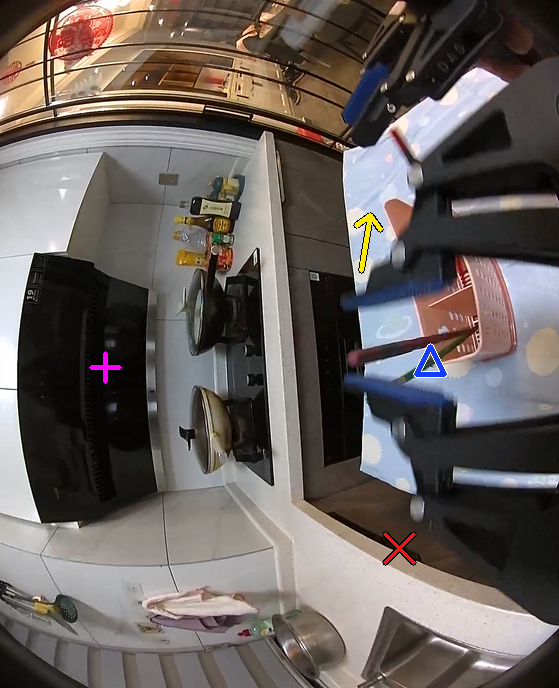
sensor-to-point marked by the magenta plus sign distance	33.4 in
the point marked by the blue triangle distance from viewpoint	8.0 in
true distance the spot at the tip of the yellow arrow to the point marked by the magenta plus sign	39.0 in
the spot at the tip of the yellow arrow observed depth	17.9 in
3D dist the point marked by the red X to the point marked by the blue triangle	16.2 in
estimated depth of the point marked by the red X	13.7 in
